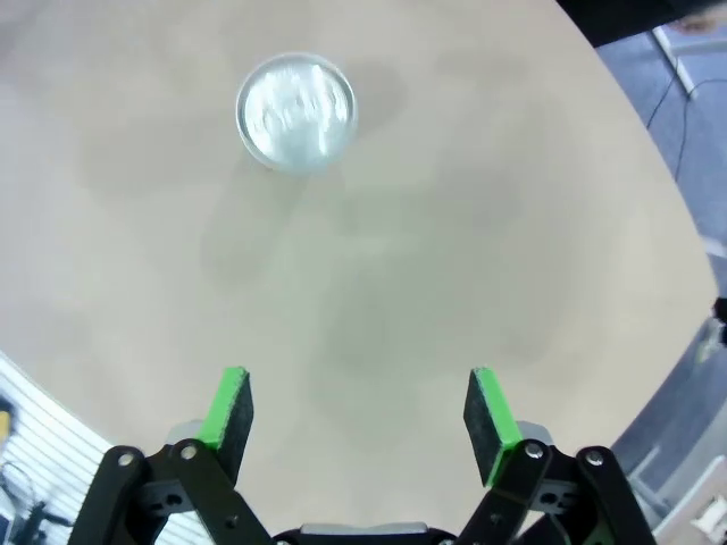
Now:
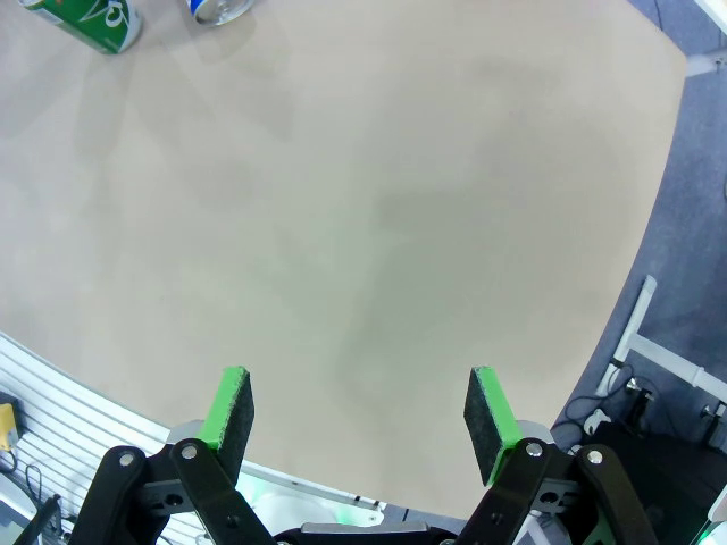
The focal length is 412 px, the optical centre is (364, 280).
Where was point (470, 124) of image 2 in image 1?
[574, 346]
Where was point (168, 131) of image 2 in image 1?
[327, 282]
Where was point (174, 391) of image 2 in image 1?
[252, 495]
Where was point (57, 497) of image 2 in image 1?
[43, 505]
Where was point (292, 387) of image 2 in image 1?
[361, 507]
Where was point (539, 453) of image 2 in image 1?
on the gripper
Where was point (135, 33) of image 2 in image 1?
hidden
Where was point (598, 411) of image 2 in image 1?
hidden
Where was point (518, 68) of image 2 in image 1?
[623, 304]
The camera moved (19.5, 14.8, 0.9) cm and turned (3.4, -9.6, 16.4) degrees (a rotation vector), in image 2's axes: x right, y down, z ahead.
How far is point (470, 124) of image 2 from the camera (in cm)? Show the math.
In image 1: (574, 346)
Lens distortion: too large to triangulate
Depth by eye ≈ 32.3 cm
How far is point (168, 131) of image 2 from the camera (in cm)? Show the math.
In image 1: (327, 282)
Lens distortion: too large to triangulate
Depth by eye ≈ 30.9 cm
